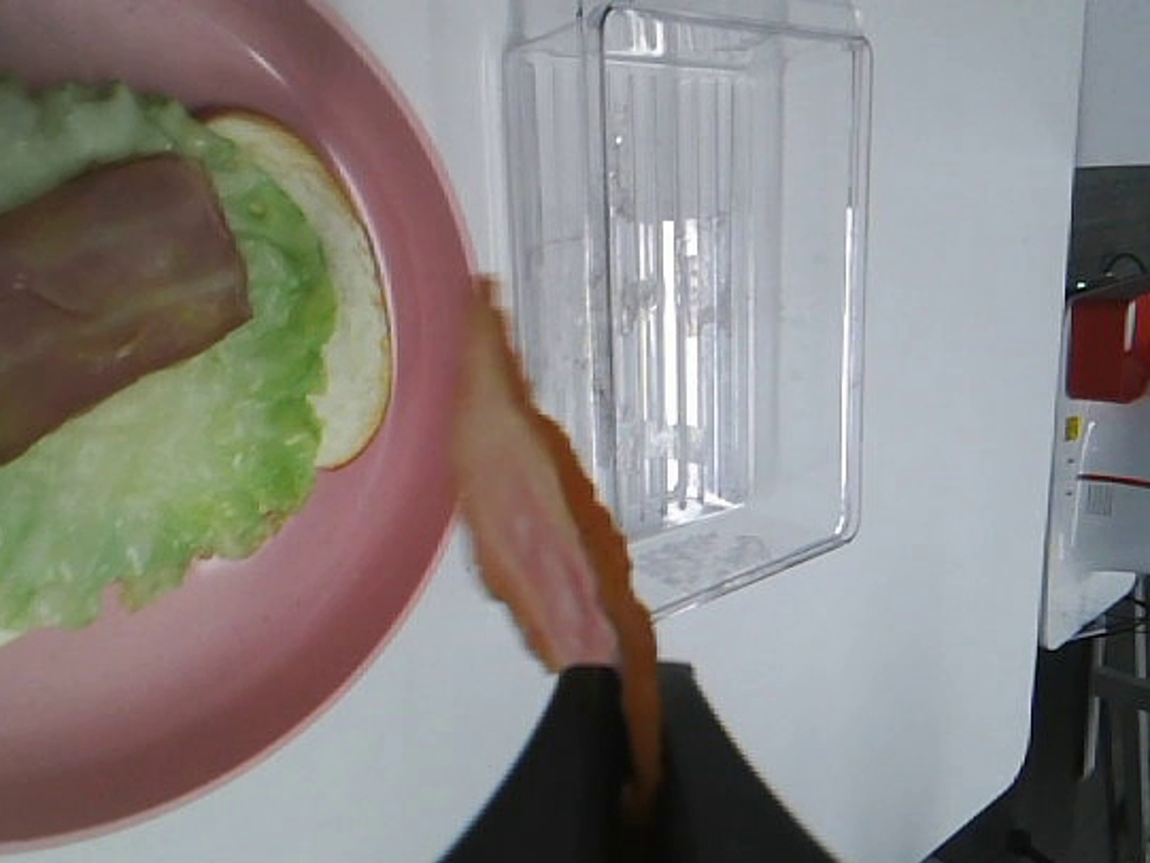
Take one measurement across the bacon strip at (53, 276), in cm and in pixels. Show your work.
Actual size ≈ 4.2 cm
Edge pixels: (24, 208), (104, 398)
Size in the image = √((104 − 24)² + (398 − 208)²) = 206 px
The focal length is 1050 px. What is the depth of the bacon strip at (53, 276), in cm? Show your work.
Depth = focal length × actual size / size in the image = 1050 × 4.2 / 206 = 21.4 cm
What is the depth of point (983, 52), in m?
0.524
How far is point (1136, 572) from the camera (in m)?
1.817
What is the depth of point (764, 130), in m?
0.419
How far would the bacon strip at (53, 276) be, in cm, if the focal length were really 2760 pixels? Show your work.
Depth = focal length × actual size / size in the image = 2760 × 4.2 / 206 = 56.3 cm
